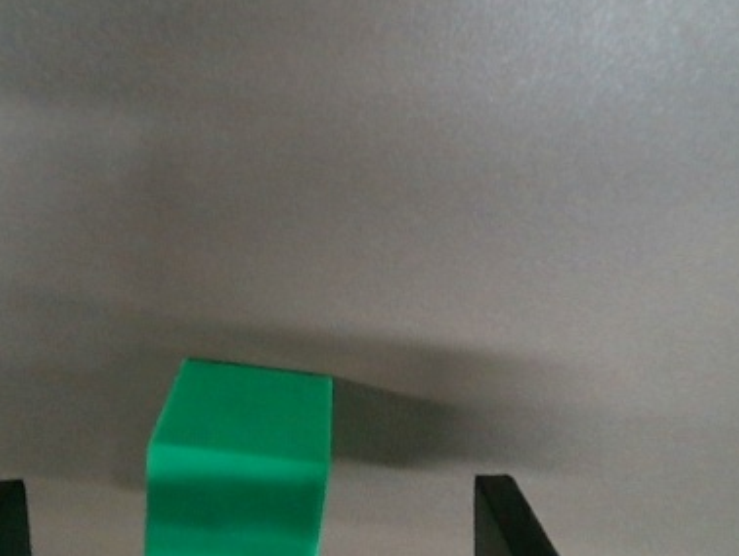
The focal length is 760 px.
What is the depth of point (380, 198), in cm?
16.5
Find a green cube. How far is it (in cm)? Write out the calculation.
Location: (239, 464)
Edge pixels: (147, 471), (326, 494)
Span in the image = sqrt((326 - 147)^2 + (494 - 471)^2) = 180 px
True span ≈ 3.5 cm
Distance = focal length * true span / span in the image = 760 * 3.5 / 180 = 14.8 cm
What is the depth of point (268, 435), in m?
0.154
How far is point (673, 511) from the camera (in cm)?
18.5
